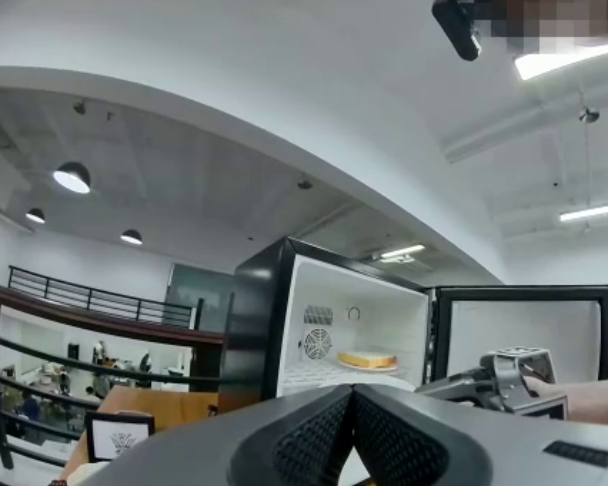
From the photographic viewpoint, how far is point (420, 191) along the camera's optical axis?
2.047 meters

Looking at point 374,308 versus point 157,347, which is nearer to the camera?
point 374,308

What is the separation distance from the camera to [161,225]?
15.371 feet

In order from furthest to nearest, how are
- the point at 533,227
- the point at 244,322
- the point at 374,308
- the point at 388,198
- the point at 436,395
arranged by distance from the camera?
1. the point at 533,227
2. the point at 388,198
3. the point at 374,308
4. the point at 244,322
5. the point at 436,395

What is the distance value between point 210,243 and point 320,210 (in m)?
2.940

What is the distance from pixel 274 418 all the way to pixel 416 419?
52mm

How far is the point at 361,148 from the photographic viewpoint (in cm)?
172.7

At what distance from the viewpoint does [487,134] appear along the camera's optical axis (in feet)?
6.689

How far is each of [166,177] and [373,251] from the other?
4464 millimetres

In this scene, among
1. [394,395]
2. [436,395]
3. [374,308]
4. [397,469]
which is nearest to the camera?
[397,469]

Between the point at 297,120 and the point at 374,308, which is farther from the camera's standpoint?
the point at 297,120

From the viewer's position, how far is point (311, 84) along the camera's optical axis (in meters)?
1.639

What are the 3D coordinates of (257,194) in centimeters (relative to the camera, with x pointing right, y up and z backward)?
(-76.2, 79.5, -361.0)

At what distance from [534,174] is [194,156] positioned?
492.7cm

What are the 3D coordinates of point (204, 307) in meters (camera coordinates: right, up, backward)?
(-2.669, -1.609, -5.479)

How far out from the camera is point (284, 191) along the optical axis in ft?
11.318

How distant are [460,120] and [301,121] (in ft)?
7.078

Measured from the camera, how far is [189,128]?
2479 millimetres

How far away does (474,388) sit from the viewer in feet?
0.516

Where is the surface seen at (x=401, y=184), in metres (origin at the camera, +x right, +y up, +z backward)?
(0.895, 0.581, -1.893)

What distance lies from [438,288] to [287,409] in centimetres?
50.0

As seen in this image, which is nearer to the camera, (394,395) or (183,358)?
(394,395)

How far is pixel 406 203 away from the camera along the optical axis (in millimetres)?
1847
